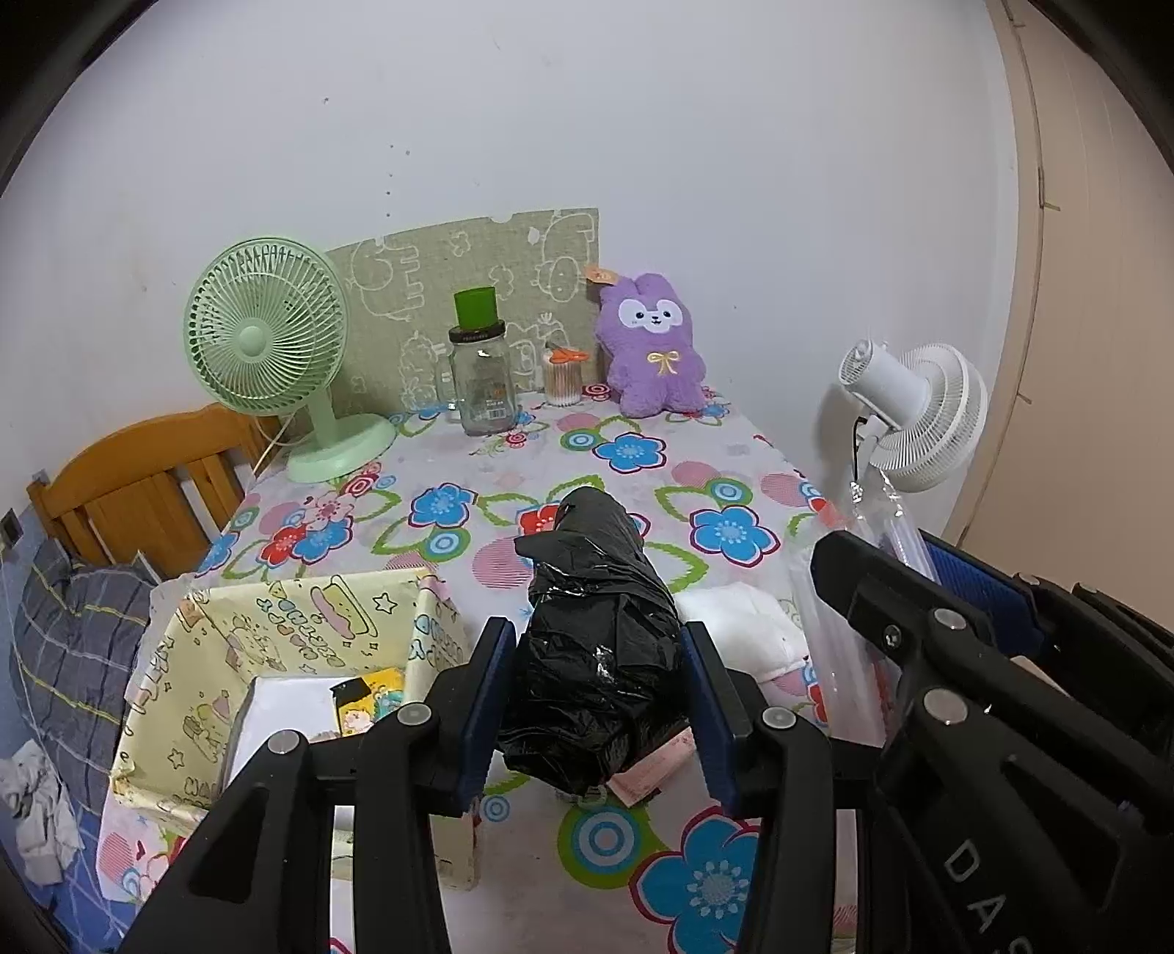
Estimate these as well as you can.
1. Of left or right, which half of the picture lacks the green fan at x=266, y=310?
right
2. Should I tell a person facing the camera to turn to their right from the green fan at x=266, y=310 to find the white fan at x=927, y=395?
no
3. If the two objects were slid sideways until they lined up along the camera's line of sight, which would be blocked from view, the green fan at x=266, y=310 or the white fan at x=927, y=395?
the white fan
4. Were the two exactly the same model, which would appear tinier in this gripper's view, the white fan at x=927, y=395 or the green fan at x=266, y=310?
the white fan
